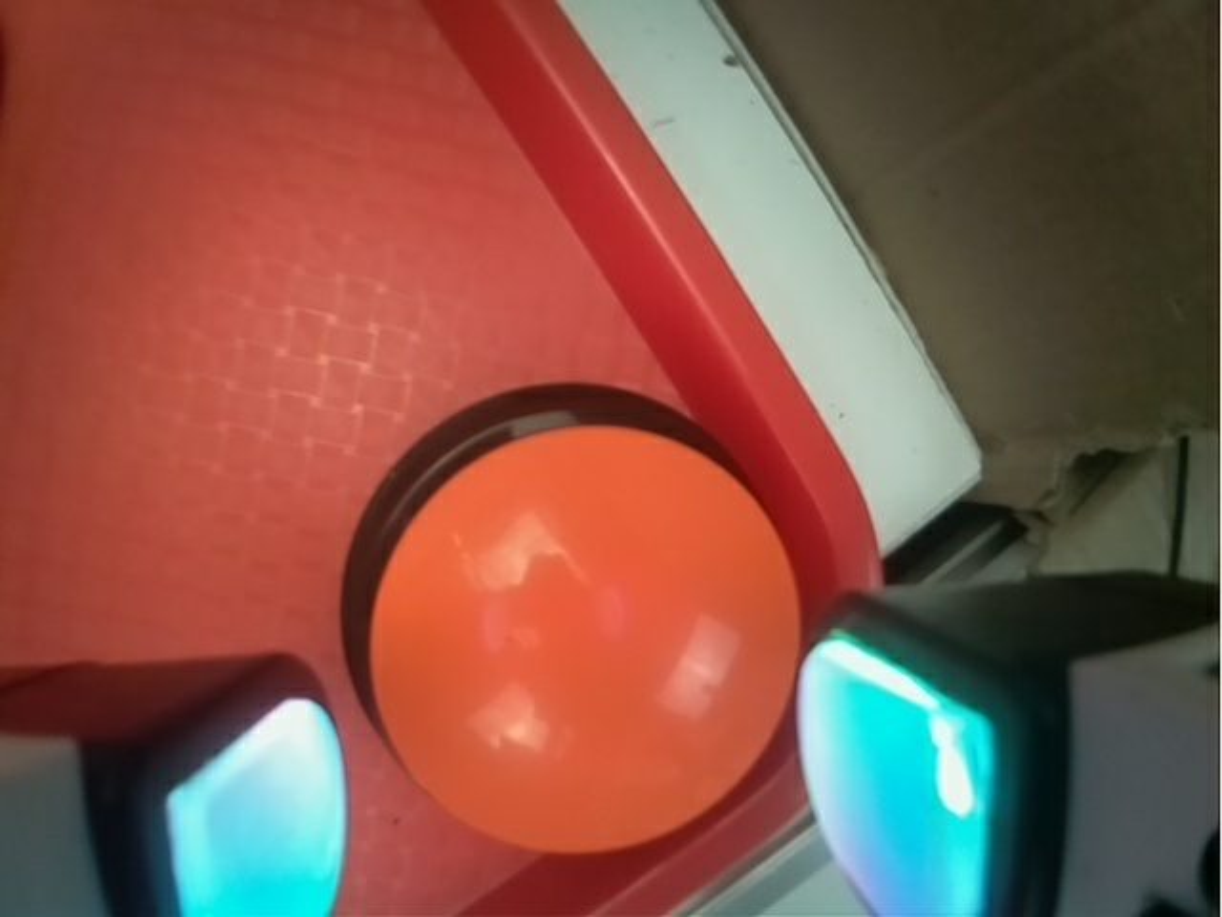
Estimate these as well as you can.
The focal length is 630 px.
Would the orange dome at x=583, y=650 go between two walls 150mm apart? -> yes
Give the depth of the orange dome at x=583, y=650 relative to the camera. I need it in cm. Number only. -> 9.8
